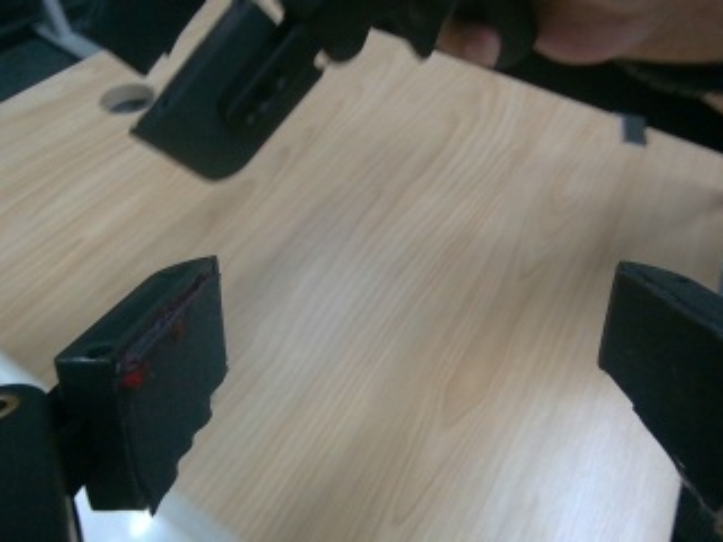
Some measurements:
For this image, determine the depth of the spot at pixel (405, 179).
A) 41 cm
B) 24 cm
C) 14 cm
A
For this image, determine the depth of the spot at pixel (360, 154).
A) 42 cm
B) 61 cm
A
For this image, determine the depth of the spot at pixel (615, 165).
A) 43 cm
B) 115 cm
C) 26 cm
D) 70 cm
A
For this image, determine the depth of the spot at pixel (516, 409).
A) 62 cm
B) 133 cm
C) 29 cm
C
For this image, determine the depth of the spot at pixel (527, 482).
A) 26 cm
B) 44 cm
A
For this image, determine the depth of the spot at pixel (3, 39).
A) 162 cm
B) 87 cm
A
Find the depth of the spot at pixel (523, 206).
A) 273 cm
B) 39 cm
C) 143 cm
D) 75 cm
B
